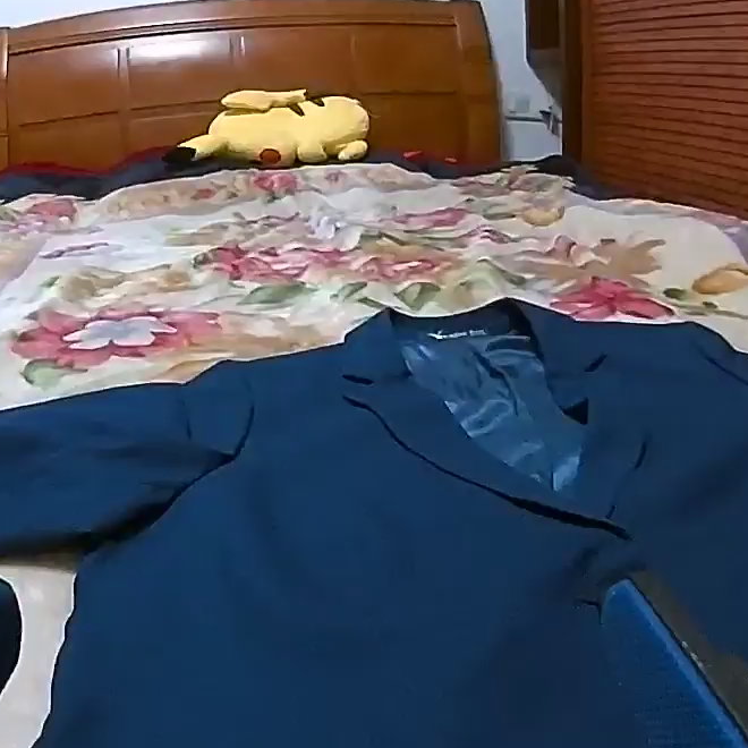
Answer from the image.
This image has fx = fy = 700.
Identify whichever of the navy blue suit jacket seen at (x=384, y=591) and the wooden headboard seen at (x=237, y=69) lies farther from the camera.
wooden headboard
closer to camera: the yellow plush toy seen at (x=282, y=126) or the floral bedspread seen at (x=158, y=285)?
floral bedspread
